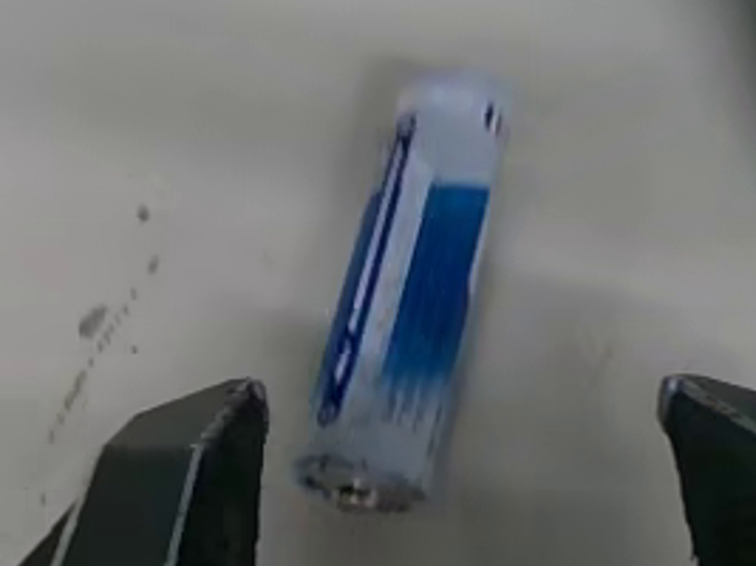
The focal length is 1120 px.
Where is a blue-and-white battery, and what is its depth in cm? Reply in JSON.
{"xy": [383, 408], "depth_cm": 11.2}
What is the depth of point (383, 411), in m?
0.11
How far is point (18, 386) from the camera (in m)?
0.13
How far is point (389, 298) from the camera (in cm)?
11.8
